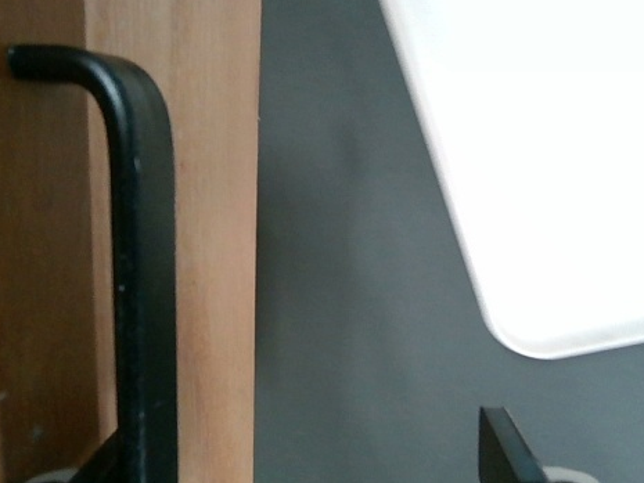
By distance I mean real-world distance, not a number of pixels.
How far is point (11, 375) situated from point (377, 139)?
0.282 metres

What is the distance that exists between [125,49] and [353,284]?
27.1cm

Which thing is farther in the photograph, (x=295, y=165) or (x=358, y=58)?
(x=295, y=165)

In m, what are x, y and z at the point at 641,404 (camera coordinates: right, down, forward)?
(0.203, 0.104, 0.328)

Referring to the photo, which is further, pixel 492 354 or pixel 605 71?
pixel 492 354

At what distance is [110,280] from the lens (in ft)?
0.486

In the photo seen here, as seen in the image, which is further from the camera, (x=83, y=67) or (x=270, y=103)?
(x=270, y=103)

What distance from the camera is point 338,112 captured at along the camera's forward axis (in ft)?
1.220

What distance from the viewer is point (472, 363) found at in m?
0.367

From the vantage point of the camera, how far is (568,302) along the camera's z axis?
0.335 meters

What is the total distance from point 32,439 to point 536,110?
307 mm

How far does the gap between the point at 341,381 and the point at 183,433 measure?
0.253 metres

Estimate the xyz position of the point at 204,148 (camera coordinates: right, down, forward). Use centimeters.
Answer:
(-3.7, -3.0, 17.3)

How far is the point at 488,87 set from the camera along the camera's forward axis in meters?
0.330

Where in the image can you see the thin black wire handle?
[136, 303]

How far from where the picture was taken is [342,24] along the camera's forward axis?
36.0cm

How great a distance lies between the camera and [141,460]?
0.368 feet

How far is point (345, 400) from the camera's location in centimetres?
41.1
